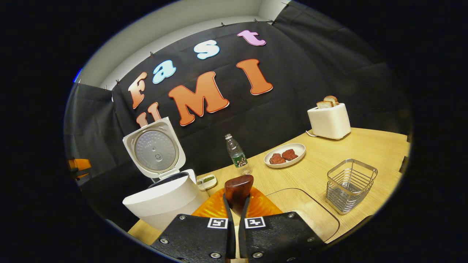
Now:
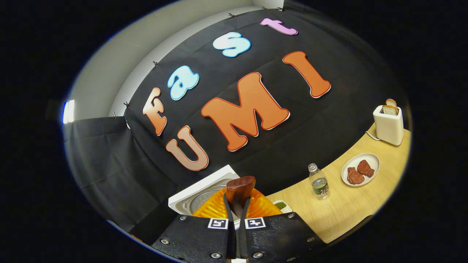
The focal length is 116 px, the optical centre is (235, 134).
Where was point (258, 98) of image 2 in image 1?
[208, 89]
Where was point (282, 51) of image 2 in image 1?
[240, 58]
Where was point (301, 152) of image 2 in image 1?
[235, 136]
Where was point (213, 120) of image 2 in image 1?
[174, 100]
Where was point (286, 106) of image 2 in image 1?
[227, 97]
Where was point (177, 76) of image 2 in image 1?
[161, 67]
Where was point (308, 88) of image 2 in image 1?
[250, 87]
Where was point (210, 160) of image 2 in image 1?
hidden
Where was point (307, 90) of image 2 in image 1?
[248, 88]
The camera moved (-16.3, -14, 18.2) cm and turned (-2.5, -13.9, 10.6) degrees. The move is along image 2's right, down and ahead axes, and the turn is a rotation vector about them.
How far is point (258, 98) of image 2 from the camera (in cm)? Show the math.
Match in image 1: (208, 89)
Lens distortion: too large to triangulate
Estimated depth ≈ 49.7 cm
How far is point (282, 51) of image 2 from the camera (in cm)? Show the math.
Match in image 1: (240, 58)
Lens distortion: too large to triangulate
Estimated depth ≈ 41.2 cm
